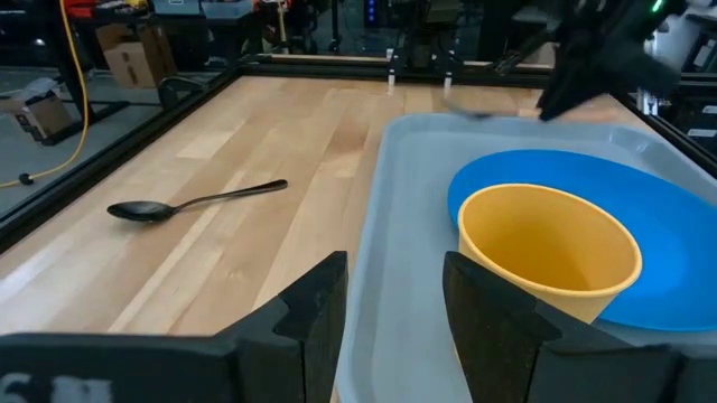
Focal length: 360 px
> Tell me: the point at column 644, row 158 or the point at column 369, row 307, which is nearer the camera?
point at column 369, row 307
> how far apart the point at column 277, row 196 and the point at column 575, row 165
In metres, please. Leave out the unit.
0.328
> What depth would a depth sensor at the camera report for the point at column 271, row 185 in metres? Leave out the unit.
0.395
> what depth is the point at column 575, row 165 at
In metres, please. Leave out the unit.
0.398
